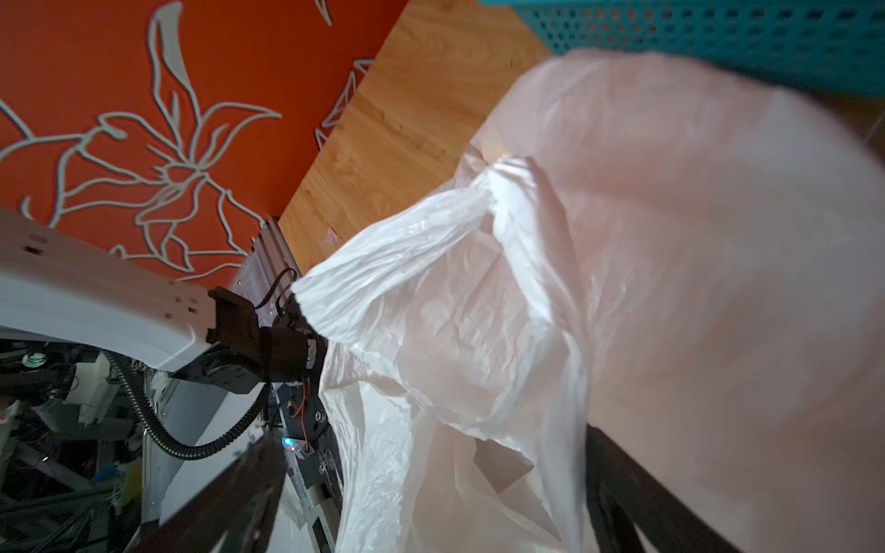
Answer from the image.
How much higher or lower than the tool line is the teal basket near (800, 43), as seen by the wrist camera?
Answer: Estimate: 4.4 inches up.
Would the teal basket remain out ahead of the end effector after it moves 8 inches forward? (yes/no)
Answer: no
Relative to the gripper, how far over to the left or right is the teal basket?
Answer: Roughly 7.5 inches to the right for the teal basket.
